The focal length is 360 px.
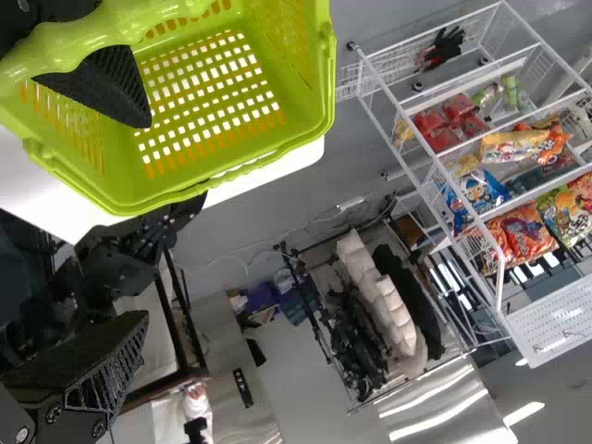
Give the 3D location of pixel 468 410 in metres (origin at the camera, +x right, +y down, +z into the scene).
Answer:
(1.592, 1.765, 3.308)

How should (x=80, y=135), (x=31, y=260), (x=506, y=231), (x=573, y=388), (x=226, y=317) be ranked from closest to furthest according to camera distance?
(x=80, y=135) → (x=31, y=260) → (x=506, y=231) → (x=226, y=317) → (x=573, y=388)

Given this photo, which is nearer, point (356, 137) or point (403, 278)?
point (356, 137)

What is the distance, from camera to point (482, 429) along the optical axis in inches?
128.59

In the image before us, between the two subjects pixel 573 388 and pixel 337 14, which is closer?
pixel 337 14

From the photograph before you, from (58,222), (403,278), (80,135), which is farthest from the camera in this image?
(403,278)

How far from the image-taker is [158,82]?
0.421 m

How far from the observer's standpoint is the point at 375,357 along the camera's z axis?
3085 mm

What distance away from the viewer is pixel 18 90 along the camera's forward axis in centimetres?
25.9

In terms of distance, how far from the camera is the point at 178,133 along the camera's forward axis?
0.405m

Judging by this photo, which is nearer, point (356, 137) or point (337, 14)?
point (337, 14)

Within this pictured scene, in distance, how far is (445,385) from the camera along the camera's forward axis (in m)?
3.368

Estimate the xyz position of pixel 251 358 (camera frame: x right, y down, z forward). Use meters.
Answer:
(-0.444, 1.408, 3.644)

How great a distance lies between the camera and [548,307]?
136.5cm

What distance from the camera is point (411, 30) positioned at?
1680 millimetres

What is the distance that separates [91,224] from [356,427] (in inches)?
181.62

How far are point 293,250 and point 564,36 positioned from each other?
251.8cm

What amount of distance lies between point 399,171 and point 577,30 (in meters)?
1.446

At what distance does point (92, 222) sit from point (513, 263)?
4.876ft

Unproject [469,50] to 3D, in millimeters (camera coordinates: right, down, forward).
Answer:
(882, -853, 1824)

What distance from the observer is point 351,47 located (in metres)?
1.590

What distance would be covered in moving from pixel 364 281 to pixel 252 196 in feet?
4.484

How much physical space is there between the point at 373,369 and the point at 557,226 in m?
1.947
